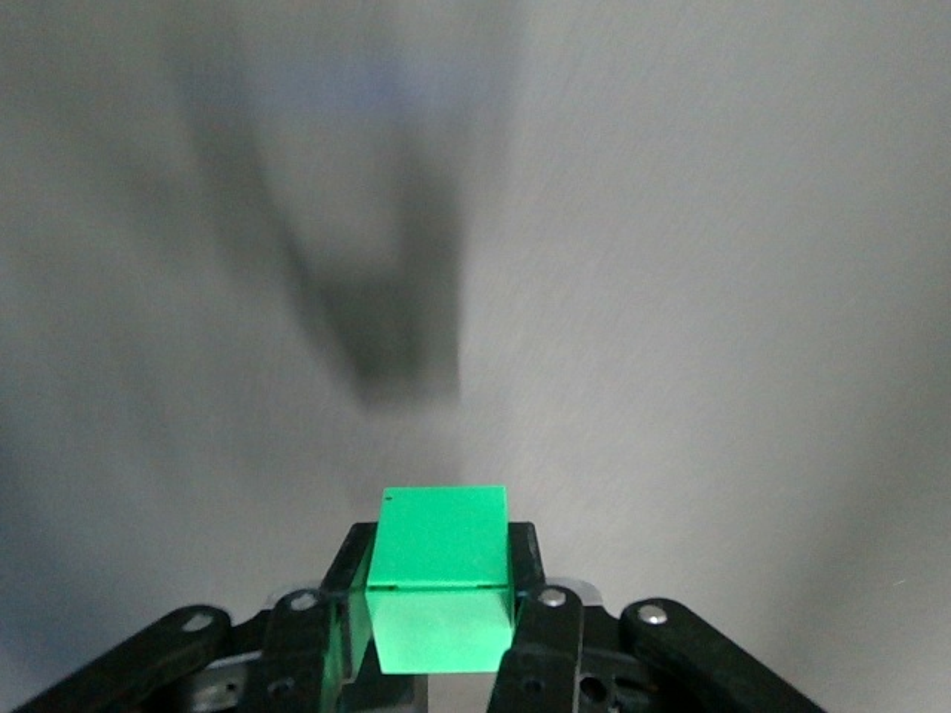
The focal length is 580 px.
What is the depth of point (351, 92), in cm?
15.2
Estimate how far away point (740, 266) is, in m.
0.19
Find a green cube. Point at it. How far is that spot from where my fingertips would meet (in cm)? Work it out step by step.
Where the fingertips would meet: pixel (443, 580), depth ≈ 16.4 cm
Green cube: pixel (440, 572), depth ≈ 13.5 cm
Forward = object depth - fingertip depth = 13.5 - 16.4 = -2.9 cm
Right of the fingertips ≈ 0.1 cm
Down from the fingertips ≈ -1.3 cm
Distance = √(forward² + right² + down²) = √((-2.9)² + 0.1² + (-1.3)²) = 3.2 cm
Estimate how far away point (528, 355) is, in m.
0.20
